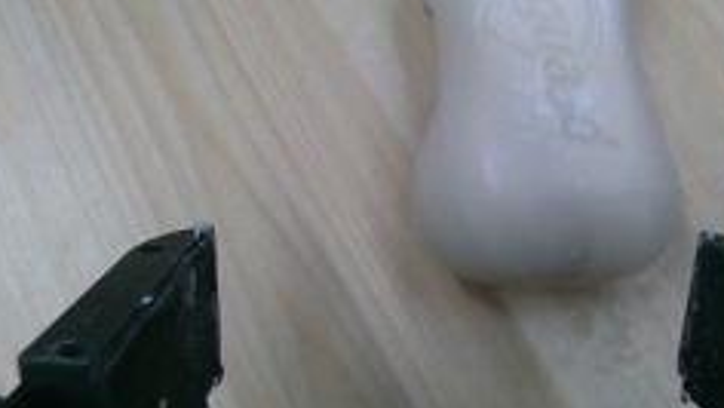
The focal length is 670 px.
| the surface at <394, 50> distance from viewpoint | 15.7cm |
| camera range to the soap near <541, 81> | 12.1cm |
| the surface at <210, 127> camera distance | 15.2cm |
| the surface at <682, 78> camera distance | 15.6cm |
